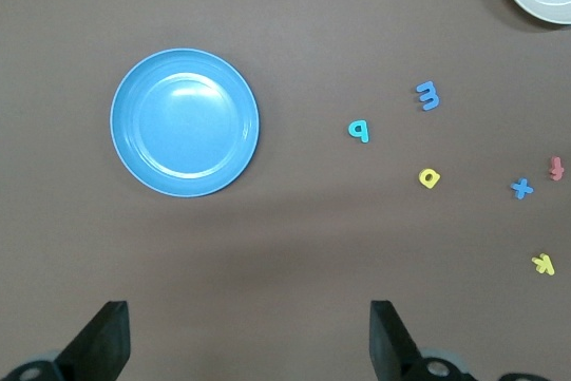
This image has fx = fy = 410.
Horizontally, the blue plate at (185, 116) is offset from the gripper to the left.
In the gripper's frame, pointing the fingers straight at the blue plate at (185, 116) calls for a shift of 115 millimeters left and 80 millimeters up.
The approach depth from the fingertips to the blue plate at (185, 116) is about 401 millimeters.
